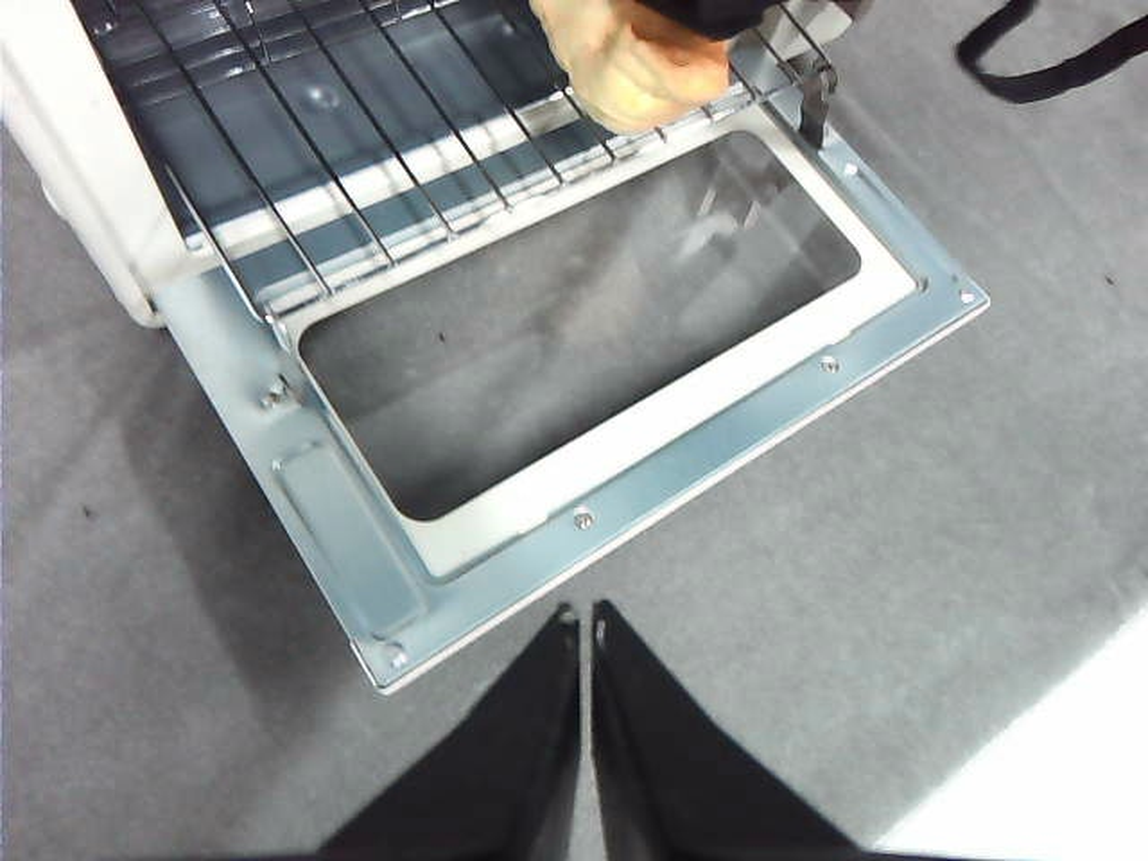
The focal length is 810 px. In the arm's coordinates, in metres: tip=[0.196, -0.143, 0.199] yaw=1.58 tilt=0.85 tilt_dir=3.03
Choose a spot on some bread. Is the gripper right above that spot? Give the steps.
Bread: pixel (628, 63)
Going straight down, the gripper lands at: (521, 739)
Offset right in the image ≈ 0.022 m
Offset up in the image ≈ 0.210 m
Image right, in the arm's axes = (cos(yaw), sin(yaw)) = (cos(1.58), sin(1.58)) = (-0.009, 1.000)
Image up, in the arm's axes = (-sin(yaw), cos(yaw)) = (-1.000, -0.009)
Move = offset right * image right + offset up * image up = 0.022 * (-0.009, 1.000) + 0.210 * (-1.000, -0.009) = (-0.210, 0.020) m
Goal = tip + move = (0.196, -0.143) + (-0.210, 0.020) = (-0.014, -0.123) m
Length of the move = sqrt((-0.210)^2 + 0.020^2) = 0.211 m
Lined up (within 0.02 m)? 0.211 >= 0.02, so no
